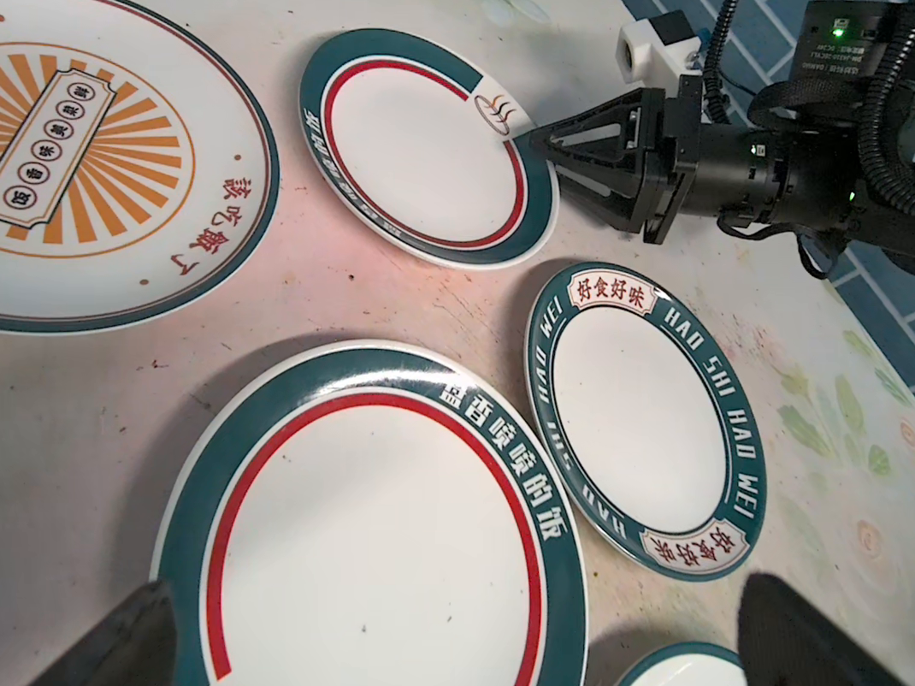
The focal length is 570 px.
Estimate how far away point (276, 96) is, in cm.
34.7
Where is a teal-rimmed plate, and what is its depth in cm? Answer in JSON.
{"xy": [411, 124], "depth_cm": 39.3}
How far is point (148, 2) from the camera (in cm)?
33.4
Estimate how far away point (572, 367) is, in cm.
34.7
